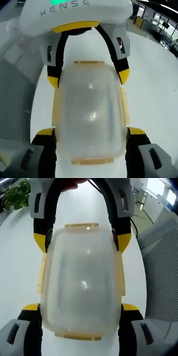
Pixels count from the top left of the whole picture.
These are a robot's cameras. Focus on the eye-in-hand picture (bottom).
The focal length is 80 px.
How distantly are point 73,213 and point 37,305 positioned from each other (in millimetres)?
311

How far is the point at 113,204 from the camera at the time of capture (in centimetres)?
7.1

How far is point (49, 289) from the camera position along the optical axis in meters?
0.132

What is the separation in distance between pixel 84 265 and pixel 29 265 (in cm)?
16.9

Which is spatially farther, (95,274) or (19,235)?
(19,235)

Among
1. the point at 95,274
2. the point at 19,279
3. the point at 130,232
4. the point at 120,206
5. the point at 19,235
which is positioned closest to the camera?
the point at 120,206

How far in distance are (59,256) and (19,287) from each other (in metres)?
0.166

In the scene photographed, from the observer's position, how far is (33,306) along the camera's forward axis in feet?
0.248

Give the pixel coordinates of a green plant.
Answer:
(16, 194)

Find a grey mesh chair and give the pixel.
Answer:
[169,274]

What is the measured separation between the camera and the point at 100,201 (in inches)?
11.53

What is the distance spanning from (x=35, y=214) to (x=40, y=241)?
0.050 metres

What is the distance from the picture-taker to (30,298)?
5.96 inches

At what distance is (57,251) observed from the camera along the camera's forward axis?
15.7 centimetres

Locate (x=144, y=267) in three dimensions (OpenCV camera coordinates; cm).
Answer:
(15.4, 0.2, 17.9)

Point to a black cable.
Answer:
[136, 229]

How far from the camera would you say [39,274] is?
174mm

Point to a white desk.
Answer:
(8, 274)

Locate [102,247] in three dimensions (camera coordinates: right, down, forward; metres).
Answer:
(0.028, -0.041, 0.161)

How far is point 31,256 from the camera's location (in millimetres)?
191

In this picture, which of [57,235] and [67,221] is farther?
[67,221]
